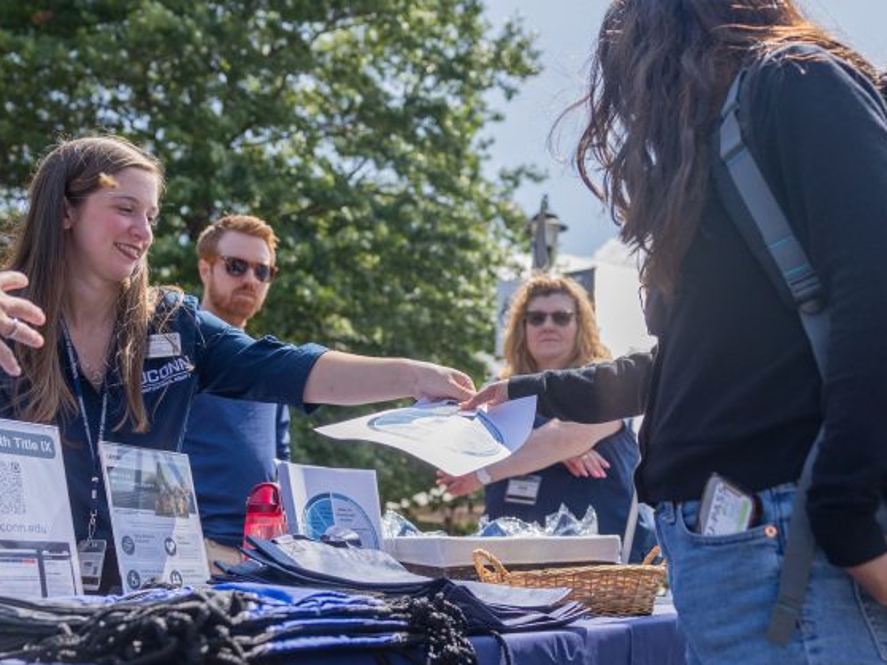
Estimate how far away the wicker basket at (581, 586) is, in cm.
242.8
